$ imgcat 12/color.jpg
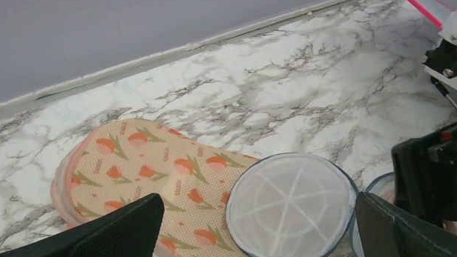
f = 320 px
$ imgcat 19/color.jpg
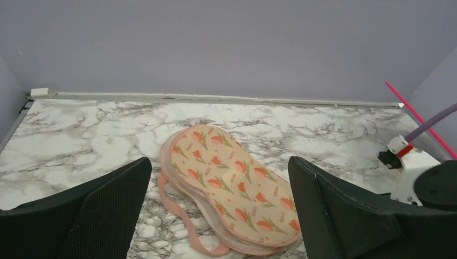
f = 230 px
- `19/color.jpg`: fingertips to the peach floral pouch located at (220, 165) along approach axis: 17.8 centimeters
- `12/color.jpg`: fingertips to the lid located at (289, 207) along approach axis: 12.3 centimeters
